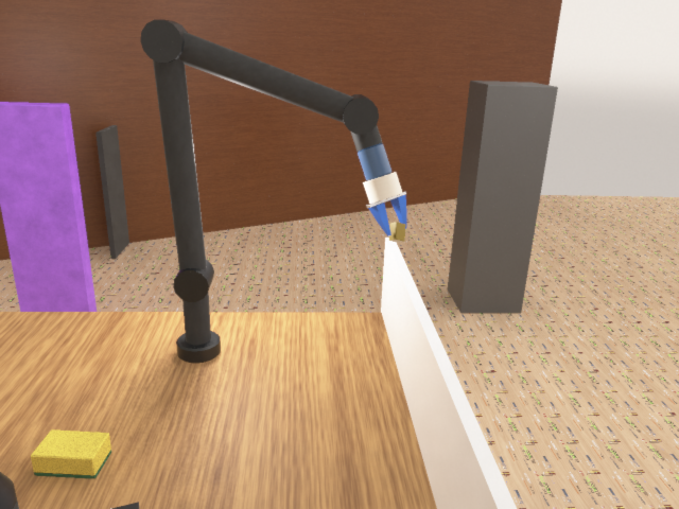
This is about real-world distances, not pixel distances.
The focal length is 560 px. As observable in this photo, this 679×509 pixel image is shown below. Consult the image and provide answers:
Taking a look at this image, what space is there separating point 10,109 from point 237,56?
5.014ft

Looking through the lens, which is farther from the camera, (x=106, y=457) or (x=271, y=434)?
(x=271, y=434)

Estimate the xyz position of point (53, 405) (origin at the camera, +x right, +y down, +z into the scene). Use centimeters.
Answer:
(-52.9, 28.0, 103.7)

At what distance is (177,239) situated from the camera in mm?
1113

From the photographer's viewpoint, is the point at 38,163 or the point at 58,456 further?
the point at 38,163

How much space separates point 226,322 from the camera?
1.361 meters

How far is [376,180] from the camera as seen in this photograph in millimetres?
1112

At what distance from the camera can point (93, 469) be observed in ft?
2.831

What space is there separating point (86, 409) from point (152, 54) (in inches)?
25.56

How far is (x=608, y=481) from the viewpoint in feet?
6.006

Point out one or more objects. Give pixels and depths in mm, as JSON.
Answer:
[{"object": "sponge", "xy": [71, 454], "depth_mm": 862}]

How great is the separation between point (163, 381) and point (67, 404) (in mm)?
176

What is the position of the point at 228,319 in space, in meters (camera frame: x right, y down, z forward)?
(-0.272, 0.160, 1.377)

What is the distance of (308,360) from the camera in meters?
1.214

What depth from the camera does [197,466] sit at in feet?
2.962

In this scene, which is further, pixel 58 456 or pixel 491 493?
pixel 58 456

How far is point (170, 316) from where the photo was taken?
138.3 centimetres

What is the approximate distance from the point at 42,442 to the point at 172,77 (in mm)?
645
